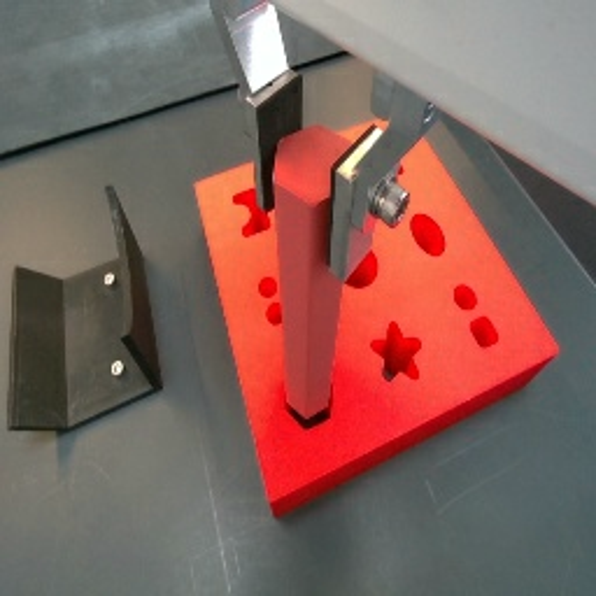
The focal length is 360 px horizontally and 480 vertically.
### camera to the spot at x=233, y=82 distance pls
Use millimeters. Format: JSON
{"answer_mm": 481}

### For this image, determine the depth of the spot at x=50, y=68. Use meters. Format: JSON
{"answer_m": 0.44}

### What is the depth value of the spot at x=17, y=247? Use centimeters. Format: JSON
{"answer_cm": 38}

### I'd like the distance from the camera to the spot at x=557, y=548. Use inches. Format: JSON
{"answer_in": 10}

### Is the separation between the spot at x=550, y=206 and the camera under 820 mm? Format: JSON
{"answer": true}

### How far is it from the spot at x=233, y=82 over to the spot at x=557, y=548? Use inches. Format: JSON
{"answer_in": 19}

